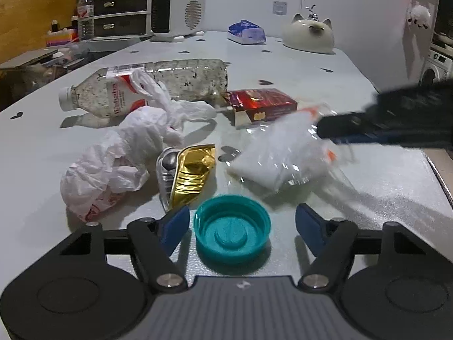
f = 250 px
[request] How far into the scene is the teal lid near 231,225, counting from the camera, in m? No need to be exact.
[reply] ~0.15 metres.
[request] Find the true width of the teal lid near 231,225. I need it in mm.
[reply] ~47 millimetres.
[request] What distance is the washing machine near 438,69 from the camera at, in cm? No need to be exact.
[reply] ~196 centimetres.
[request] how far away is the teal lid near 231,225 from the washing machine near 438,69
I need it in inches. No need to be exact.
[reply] ~115 inches.
